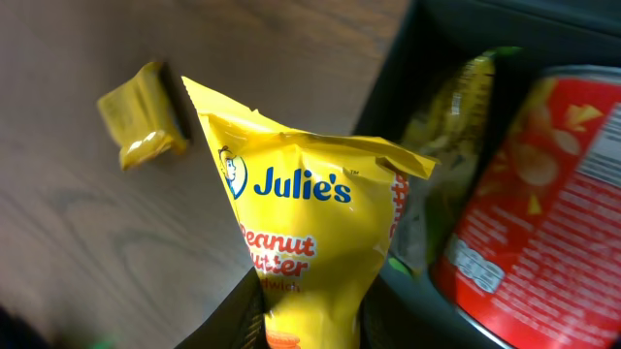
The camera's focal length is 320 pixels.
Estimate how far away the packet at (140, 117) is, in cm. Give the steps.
Actual size ~ 5.9 cm
Opposite edges: (128, 81), (153, 156)
Size in pixels = sqrt((153 - 128)**2 + (156 - 81)**2) = 79 px
Depth = focal length * actual size / size in pixels = 320 * 5.9 / 79 = 23.9 cm
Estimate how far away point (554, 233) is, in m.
0.107
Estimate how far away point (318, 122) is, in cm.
20.9
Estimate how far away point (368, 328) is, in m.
0.068
